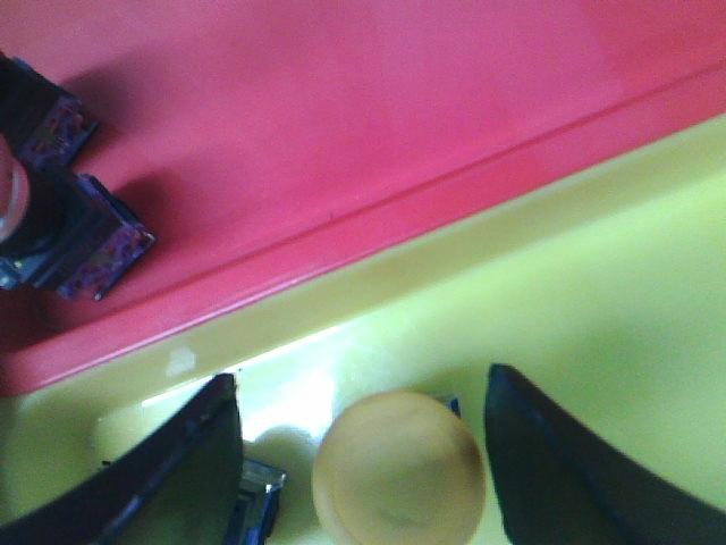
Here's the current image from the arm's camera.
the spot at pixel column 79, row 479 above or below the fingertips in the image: below
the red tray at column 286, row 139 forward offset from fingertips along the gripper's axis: 125 mm
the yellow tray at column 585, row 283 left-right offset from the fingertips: right: 76 mm
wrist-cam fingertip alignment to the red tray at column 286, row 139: left: 33 mm, up: 38 mm
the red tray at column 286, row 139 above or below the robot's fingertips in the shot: above
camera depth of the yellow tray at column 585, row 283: 198 mm
